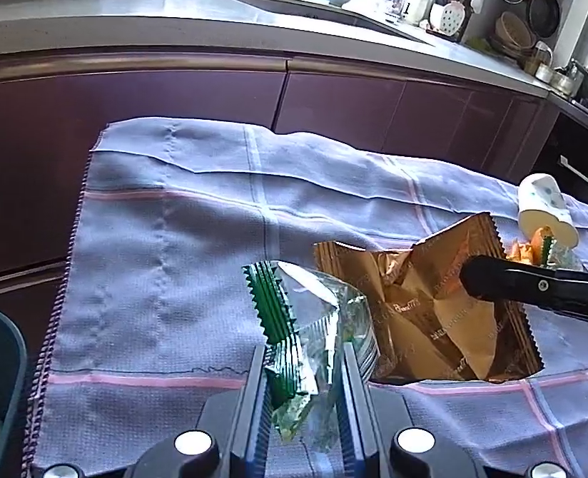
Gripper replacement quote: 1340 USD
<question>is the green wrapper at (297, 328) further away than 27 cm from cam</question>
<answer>No</answer>
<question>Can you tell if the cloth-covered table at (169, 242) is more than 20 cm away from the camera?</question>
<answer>Yes</answer>
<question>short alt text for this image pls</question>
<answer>Robot gripper at a wrapper in a kitchen</answer>
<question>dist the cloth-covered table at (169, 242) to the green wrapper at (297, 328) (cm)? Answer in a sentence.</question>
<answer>From the cloth-covered table at (169, 242) to the green wrapper at (297, 328) it is 17.0 cm.</answer>
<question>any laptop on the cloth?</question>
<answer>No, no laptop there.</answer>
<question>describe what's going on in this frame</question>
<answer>A gripper is at a clear plastic wrapper with a green crimped edge, over a surface covered by a blue-grey checked cloth. A crumpled gold-brown wrapper lies just behind it, with a paper cup and some other scraps off to the right. Dark purple cabinets and a light countertop with kitchen items are in the background.</answer>
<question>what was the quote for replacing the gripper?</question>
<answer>The gripper replacement was quoted at 1340 USD.</answer>
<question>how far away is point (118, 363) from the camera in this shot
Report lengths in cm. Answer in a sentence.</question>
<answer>Relative to the camera, point (118, 363) sits at a depth of 19.4 cm.</answer>
